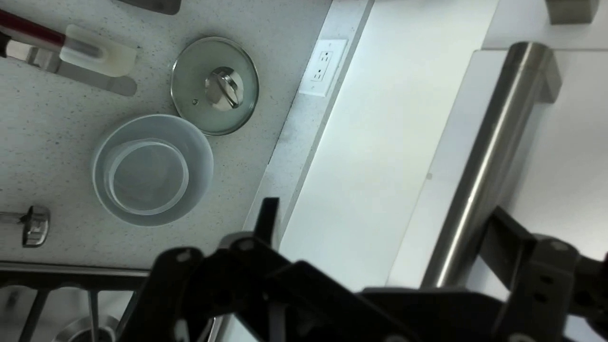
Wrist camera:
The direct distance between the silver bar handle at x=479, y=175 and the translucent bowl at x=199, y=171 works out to fifty-two centimetres.
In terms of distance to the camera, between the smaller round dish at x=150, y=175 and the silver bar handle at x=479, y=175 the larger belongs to the smaller round dish.
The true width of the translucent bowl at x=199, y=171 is eighteen centimetres.
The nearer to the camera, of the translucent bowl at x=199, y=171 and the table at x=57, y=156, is the table.
